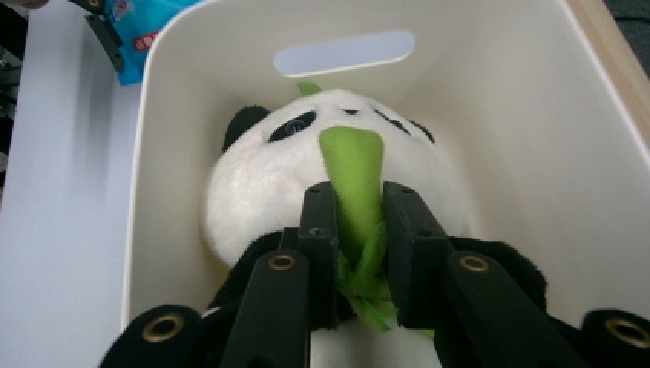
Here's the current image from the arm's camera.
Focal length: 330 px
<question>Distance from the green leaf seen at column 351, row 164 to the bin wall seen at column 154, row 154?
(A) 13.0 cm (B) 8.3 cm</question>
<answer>(B)</answer>
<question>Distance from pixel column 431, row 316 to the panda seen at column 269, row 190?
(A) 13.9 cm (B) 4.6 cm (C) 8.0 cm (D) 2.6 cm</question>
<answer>(C)</answer>
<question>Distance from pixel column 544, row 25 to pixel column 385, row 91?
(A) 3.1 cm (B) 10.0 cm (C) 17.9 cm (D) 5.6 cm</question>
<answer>(B)</answer>
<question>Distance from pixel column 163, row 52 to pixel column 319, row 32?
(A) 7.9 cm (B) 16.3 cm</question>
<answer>(A)</answer>
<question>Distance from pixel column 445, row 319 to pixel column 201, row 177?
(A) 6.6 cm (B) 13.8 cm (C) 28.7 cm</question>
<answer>(B)</answer>
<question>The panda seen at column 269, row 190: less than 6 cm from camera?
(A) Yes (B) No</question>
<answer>(B)</answer>
